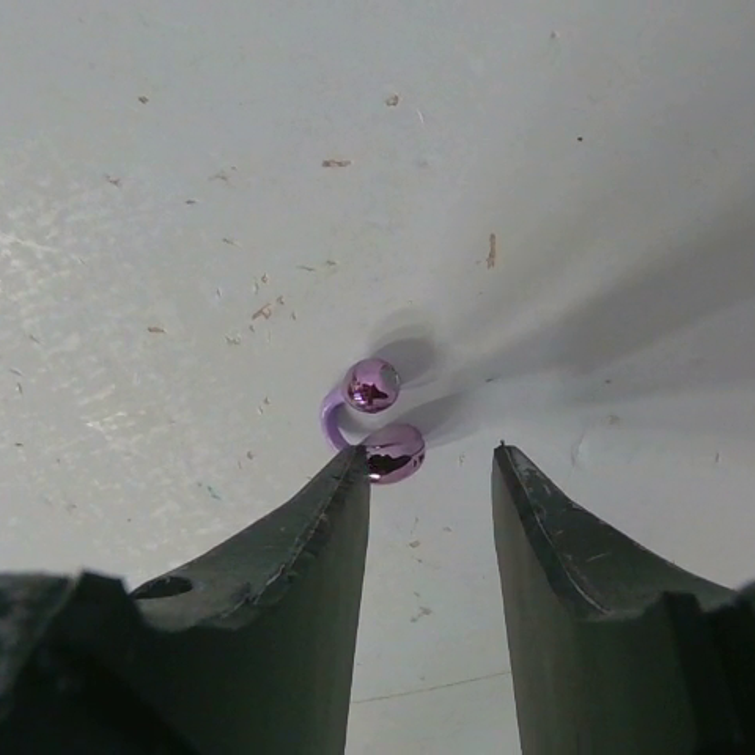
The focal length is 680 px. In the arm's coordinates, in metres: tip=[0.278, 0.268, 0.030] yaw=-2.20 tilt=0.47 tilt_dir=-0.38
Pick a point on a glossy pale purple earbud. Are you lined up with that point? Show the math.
Glossy pale purple earbud: at (368, 392)
Spot straight below the gripper: (439, 419)
Offset right in the picture ≈ -0.016 m
Offset up in the picture ≈ 0.008 m
Picture right, in the arm's axes = (cos(yaw), sin(yaw)) = (cos(-2.20), sin(-2.20)) = (-0.589, -0.808)
Picture up, in the arm's axes = (-sin(yaw), cos(yaw)) = (0.808, -0.589)
Move = offset right × picture right + offset up × picture up = -0.016 × (-0.589, -0.808) + 0.008 × (0.808, -0.589) = (0.016, 0.008) m
Goal = tip + move = (0.278, 0.268) + (0.016, 0.008) = (0.294, 0.276) m
Length of the move = √(0.016² + 0.008²) = 0.018 m
Lined up (within 0.02 m)? 0.018 < 0.02, so yes
